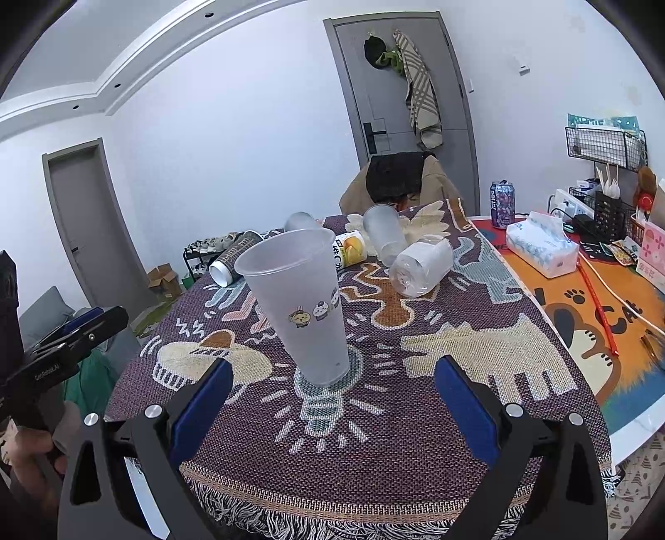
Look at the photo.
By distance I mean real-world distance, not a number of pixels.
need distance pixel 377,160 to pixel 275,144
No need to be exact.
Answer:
approximately 100 centimeters
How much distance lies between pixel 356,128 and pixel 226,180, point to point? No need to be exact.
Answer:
approximately 112 centimeters
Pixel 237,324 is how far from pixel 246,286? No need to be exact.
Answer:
approximately 14 centimeters
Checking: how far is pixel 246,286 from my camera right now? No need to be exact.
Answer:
approximately 53 centimeters
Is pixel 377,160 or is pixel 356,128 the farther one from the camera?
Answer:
pixel 356,128
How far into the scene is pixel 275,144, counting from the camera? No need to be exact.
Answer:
approximately 169 centimeters
